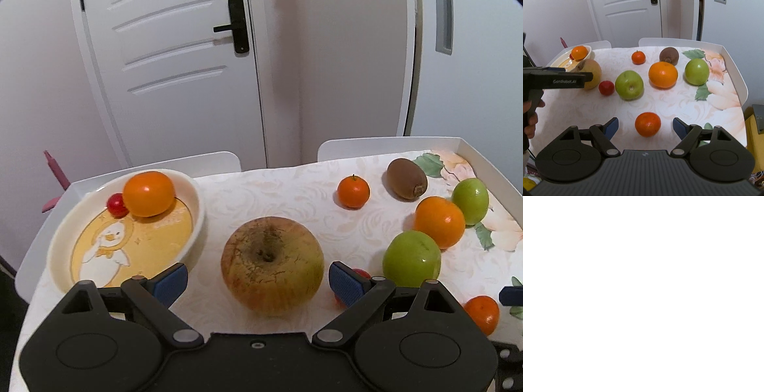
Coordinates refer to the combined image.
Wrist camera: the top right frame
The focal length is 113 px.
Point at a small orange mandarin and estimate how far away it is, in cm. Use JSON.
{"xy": [647, 123], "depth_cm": 14.7}
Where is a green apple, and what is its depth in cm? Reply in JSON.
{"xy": [629, 84], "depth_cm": 18.7}
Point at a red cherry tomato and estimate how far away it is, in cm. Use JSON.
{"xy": [606, 87], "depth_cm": 21.6}
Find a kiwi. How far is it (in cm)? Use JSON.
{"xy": [668, 56], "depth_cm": 25.1}
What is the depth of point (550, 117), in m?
0.204
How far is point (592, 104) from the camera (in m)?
0.216
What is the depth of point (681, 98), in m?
0.203
